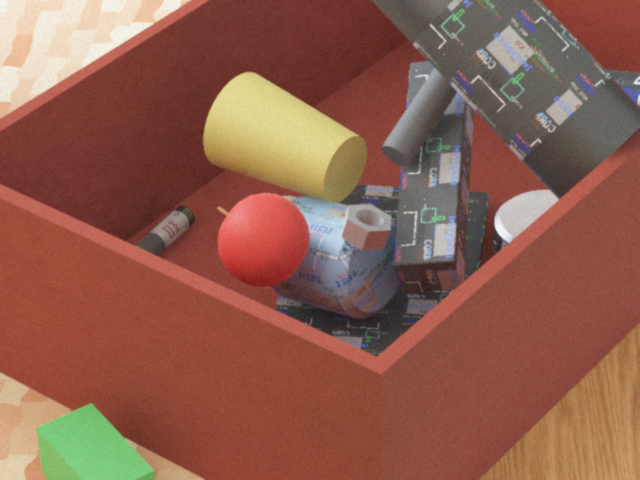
**Kindly provide the distance between the battery seen at (167, 231) and the nut seen at (366, 227). In cm, please.**
24cm

**Checking: how far is the nut seen at (366, 227) from my camera right now? In cm, please.**
148cm

**What distance separates the cup seen at (282, 140) from the box seen at (435, 199)? In cm, please.**
12cm

**Which one is less deep in the scene, the battery seen at (167, 231) or the point at (143, 365)?**
the point at (143, 365)

**For this image, determine the depth of the point at (505, 423). In cm, please.**
145cm

